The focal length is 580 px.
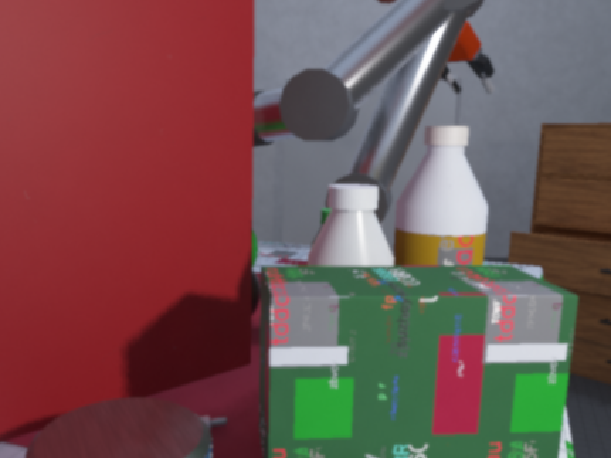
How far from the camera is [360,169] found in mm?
679

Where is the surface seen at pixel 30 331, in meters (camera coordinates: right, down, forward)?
(-0.158, 0.059, 0.322)

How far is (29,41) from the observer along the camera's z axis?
303mm

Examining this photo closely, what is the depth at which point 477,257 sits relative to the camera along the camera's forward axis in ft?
1.364

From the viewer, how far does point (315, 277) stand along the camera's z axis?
0.307m

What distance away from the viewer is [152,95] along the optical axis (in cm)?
35.8

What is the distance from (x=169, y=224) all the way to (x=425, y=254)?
0.584ft

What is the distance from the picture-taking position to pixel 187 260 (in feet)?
1.284

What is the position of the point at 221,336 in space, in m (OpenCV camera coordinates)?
(-0.062, 0.079, 0.421)

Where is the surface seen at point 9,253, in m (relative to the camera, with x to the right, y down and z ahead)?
(-0.163, 0.013, 0.309)

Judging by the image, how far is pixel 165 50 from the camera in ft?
1.181

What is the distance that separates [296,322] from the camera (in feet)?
0.882

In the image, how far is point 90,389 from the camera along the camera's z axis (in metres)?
0.352
